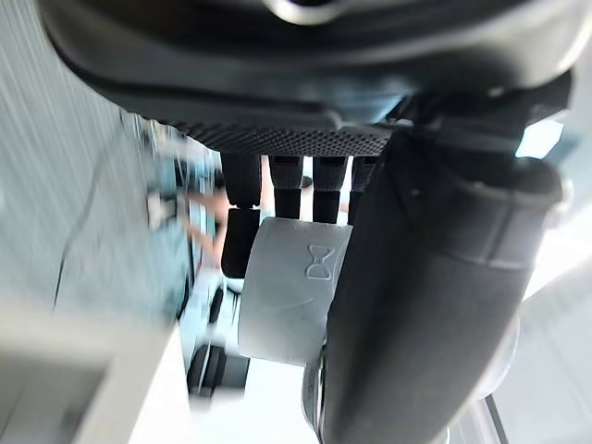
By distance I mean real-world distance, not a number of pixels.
**Question:** How far do you reckon the spot at (x=345, y=27) is from the spot at (x=246, y=293)?
**Answer:** 9.5 cm

**Question:** How far do you reckon the spot at (x=319, y=292) is from the spot at (x=350, y=145)?
**Answer:** 5.7 cm

**Question:** How far do you reckon the spot at (x=367, y=232) is from the spot at (x=303, y=325)?
**Answer:** 6.3 cm

**Question:** What margin of depth does the spot at (x=319, y=292) have over the spot at (x=345, y=27)?
**Answer:** 7.0 cm

**Question:** How much distance separates the camera from the spot at (x=355, y=239)?
**Answer:** 6.1 cm

**Question:** If I'm looking through this camera, how far away is the spot at (x=246, y=293)?
**Answer:** 11.2 cm

**Question:** Which object, the spot at (x=303, y=325) or the spot at (x=350, y=145), has more distance to the camera?
**Answer:** the spot at (x=303, y=325)

**Question:** Estimate depth: the spot at (x=367, y=232).
**Answer:** 5.6 cm

